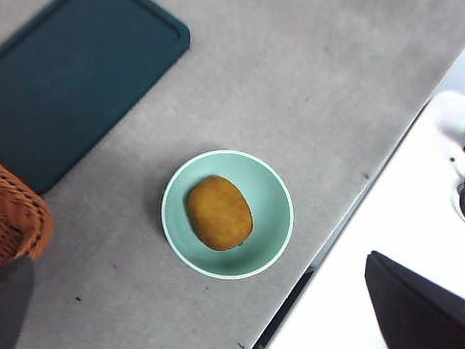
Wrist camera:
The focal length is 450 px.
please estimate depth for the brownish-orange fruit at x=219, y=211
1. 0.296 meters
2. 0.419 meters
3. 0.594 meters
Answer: 2
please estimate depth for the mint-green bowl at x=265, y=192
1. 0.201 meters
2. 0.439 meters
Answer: 2
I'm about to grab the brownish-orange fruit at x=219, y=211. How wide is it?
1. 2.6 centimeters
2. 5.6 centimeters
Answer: 2
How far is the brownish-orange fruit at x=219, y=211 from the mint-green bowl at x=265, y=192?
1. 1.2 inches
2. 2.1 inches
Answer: 2
